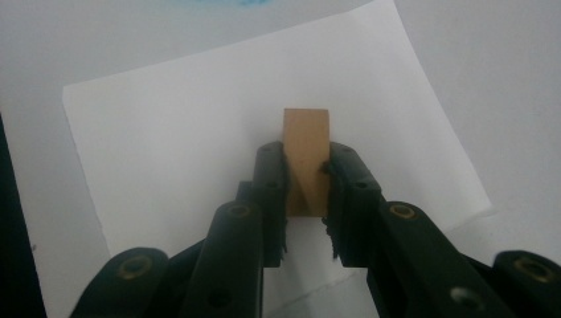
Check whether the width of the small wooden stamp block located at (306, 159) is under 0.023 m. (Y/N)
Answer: Y.
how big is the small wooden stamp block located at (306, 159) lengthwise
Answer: 0.034 m.
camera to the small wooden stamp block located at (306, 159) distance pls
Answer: 0.092 m.
